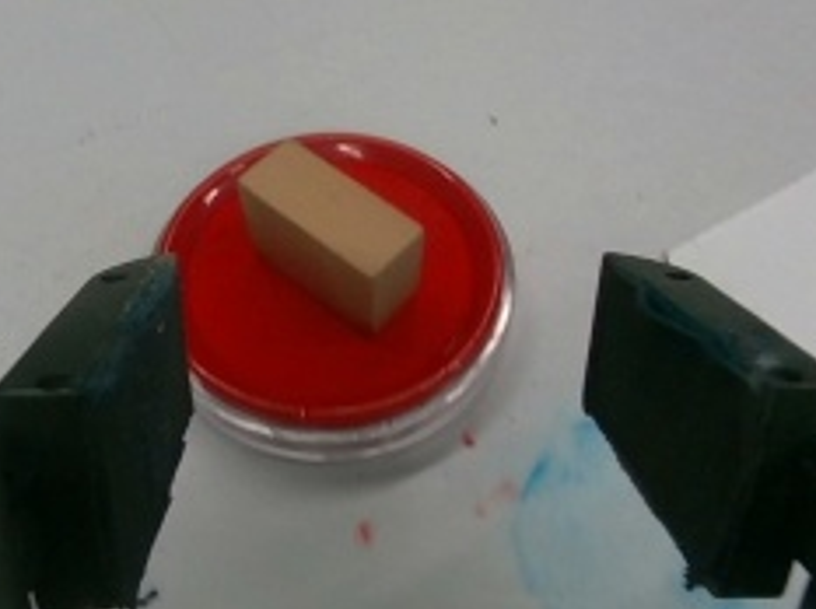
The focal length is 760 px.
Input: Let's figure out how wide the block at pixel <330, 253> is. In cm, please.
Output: Probably around 2.4 cm.
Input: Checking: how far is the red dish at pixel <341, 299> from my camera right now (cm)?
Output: Roughly 15.1 cm from the viewpoint.
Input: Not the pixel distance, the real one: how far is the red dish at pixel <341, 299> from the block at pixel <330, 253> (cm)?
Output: Straight line: 1.3 cm.
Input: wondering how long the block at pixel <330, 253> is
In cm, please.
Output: I make the block at pixel <330, 253> about 4.0 cm.
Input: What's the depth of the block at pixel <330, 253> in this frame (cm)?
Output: Close to 14.0 cm.
